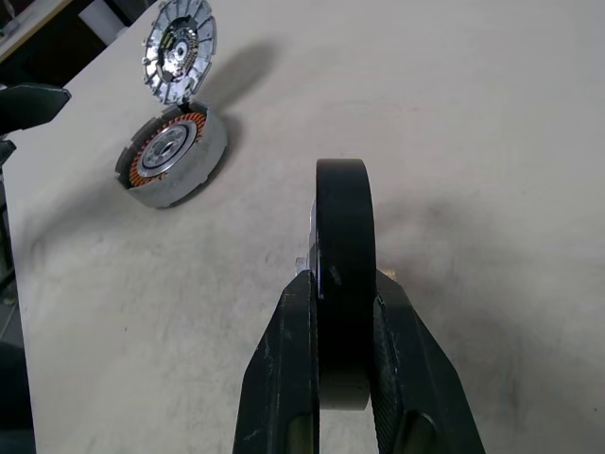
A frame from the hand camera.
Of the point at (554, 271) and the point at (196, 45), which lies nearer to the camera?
the point at (554, 271)

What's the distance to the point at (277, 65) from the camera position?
32.4 cm

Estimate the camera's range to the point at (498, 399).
12.2 cm

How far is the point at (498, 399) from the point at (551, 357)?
2.2 cm

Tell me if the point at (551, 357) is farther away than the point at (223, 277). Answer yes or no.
no

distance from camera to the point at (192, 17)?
29.1 cm

